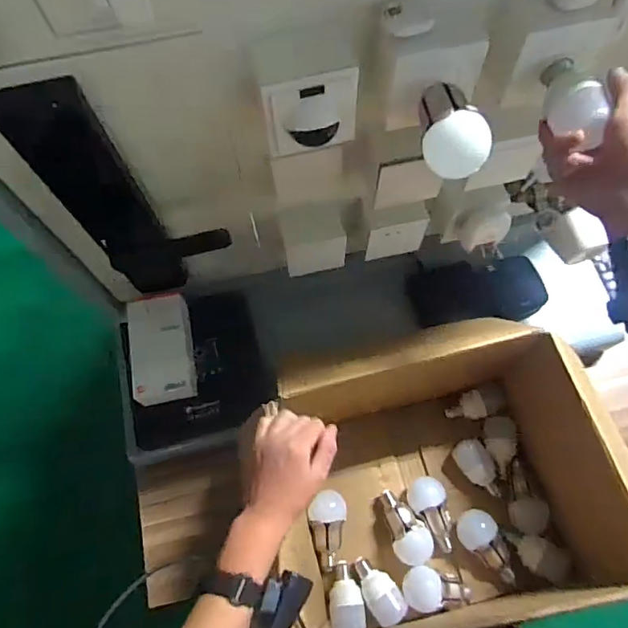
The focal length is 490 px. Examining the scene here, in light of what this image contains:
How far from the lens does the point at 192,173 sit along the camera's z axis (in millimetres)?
589

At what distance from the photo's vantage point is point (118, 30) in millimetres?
398

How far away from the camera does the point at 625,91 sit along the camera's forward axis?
1.336 feet

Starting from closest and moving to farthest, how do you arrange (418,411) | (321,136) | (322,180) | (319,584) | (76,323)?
(321,136) < (322,180) < (319,584) < (418,411) < (76,323)

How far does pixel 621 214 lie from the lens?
0.394m

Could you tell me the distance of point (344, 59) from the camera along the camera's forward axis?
1.520 feet

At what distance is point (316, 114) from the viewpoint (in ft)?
1.465

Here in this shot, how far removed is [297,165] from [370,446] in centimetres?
46.2

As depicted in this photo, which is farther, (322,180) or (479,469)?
(479,469)

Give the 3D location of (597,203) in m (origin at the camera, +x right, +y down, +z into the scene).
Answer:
(0.243, -0.094, 0.415)

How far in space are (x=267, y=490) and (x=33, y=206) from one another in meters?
0.402

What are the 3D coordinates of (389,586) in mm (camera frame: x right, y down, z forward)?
(109, 392, 684)

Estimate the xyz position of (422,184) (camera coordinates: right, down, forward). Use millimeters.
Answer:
(137, -164, 618)

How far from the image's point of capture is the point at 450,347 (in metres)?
0.631

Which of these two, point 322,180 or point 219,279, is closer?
point 322,180

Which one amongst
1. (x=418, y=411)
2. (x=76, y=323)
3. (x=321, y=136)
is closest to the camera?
(x=321, y=136)

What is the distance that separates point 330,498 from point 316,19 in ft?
2.023

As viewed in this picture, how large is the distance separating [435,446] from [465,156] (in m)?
0.517

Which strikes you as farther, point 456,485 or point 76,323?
point 76,323

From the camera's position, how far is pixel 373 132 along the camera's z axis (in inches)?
22.42

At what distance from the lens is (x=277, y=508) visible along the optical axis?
0.513 metres

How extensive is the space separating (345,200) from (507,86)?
24.5cm

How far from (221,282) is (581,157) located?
529 mm
